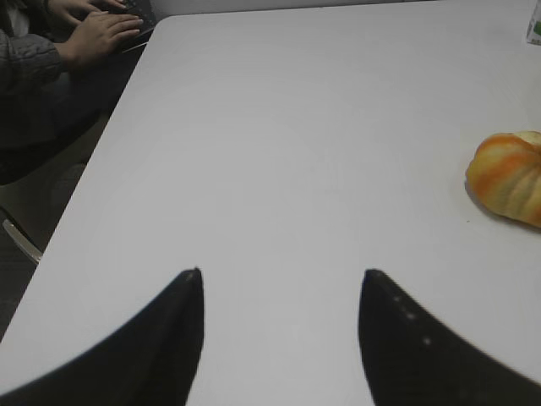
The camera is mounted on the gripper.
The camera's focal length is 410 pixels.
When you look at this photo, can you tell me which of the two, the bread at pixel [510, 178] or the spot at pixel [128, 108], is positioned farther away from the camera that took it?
spot at pixel [128, 108]

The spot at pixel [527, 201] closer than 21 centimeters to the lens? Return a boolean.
false

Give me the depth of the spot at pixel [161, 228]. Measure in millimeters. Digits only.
400

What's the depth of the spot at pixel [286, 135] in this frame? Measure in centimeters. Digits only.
46.1

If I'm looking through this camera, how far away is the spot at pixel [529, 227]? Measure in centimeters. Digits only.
35.2

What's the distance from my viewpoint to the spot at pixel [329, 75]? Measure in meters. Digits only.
0.525

